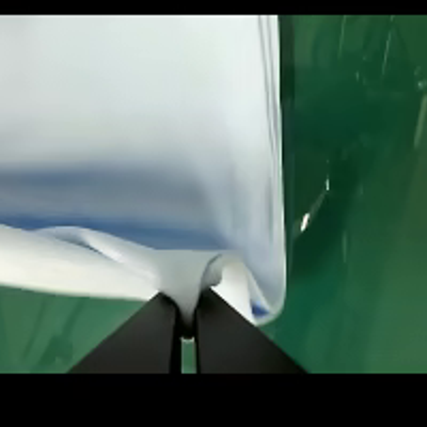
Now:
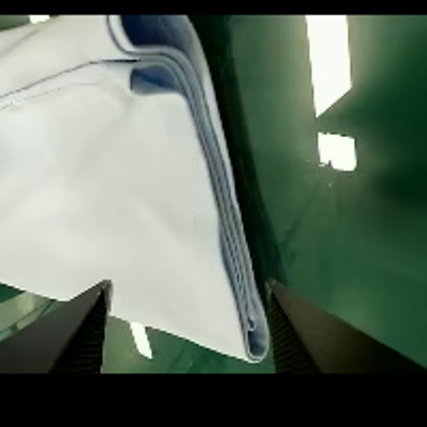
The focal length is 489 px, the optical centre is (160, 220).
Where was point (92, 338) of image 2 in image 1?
on the gripper
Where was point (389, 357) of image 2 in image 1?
on the gripper
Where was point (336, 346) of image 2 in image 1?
on the gripper
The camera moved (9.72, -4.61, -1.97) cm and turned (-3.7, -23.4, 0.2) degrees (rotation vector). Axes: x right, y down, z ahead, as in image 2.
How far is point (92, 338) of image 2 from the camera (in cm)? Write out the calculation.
Same point in image 1: it moves with the camera, so can't triangulate
Depth by eye ~ 14.7 cm
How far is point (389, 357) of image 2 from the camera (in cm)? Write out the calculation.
Same point in image 1: it moves with the camera, so can't triangulate
Depth by eye ~ 10.9 cm
